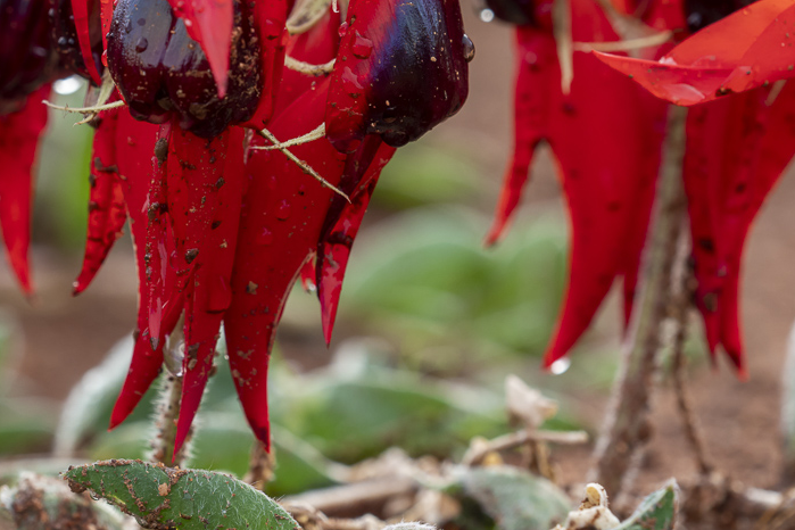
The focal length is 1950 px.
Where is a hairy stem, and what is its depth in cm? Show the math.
Position in the image: (646, 317)
Edges: (613, 488), (686, 109)
Size in the image = √((686 − 613)² + (488 − 109)²) = 386 px
Physical size ≈ 5.5 cm
Distance from the camera = focal length × physical size / size in the image = 1950 × 5.5 / 386 = 27.8 cm
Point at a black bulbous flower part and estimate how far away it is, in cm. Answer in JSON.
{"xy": [413, 66], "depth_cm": 20.7}
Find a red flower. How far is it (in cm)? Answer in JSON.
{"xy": [266, 51], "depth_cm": 20.4}
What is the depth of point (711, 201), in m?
0.257
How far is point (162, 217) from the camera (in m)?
0.211
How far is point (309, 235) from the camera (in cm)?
21.8
